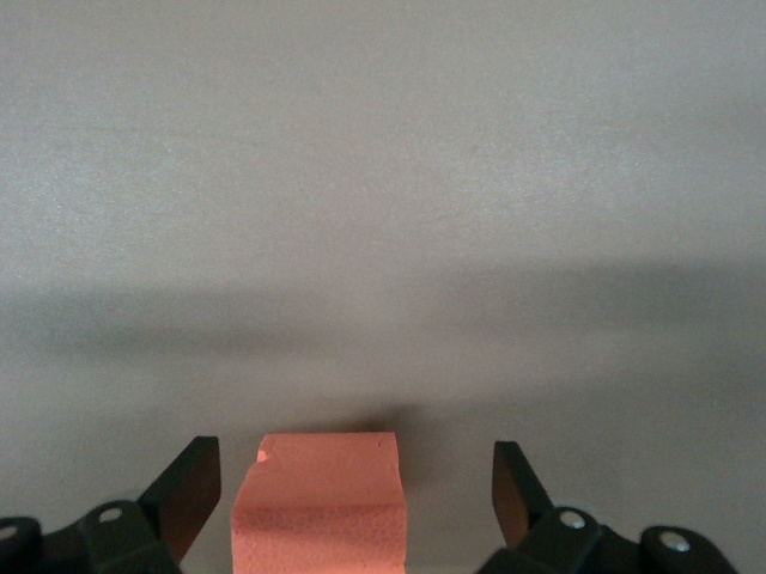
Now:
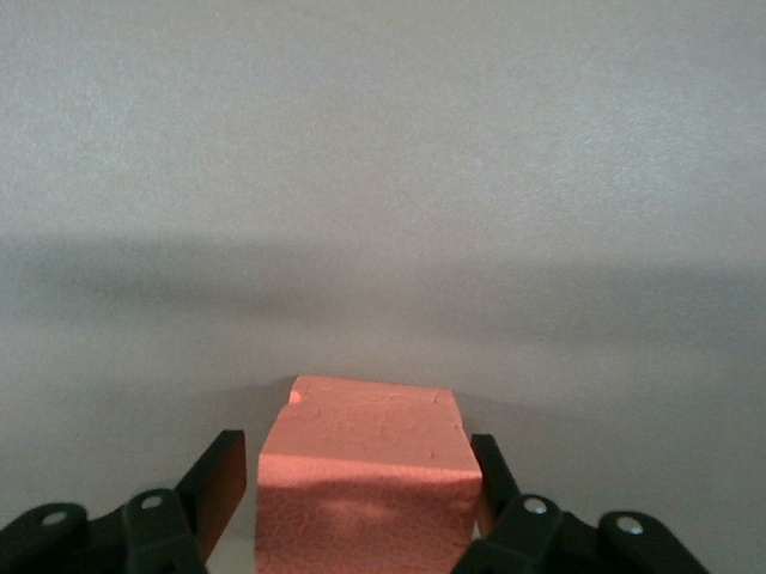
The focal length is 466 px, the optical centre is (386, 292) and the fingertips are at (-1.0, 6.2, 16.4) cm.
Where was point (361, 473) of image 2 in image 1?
[313, 514]
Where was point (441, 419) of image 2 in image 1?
[381, 460]
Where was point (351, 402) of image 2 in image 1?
[307, 454]
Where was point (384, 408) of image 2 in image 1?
[335, 456]
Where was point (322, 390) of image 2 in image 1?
[284, 446]
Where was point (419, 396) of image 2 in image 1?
[366, 442]
